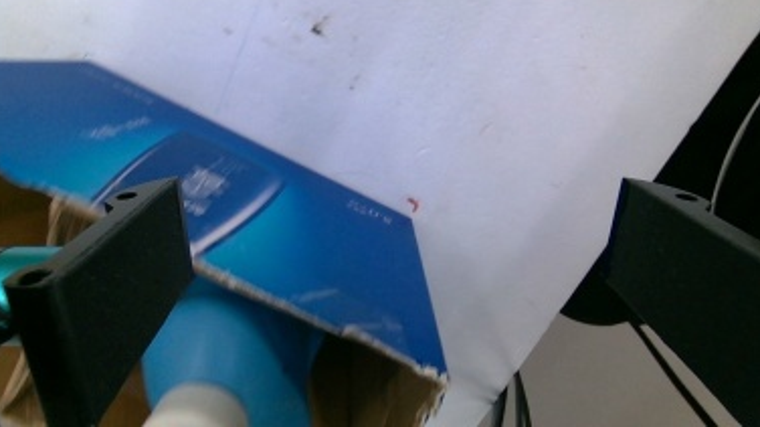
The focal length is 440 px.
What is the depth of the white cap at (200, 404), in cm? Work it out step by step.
Real size ≈ 2.6 cm
Edge pixels: (158, 404), (239, 404)
Size in pixels = 239 − 158 = 81 px
Distance = focal length × real size / size in pixels = 440 × 2.6 / 81 = 14.1 cm
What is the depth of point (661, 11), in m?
0.281
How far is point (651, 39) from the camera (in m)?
0.286
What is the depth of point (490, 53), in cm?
29.0
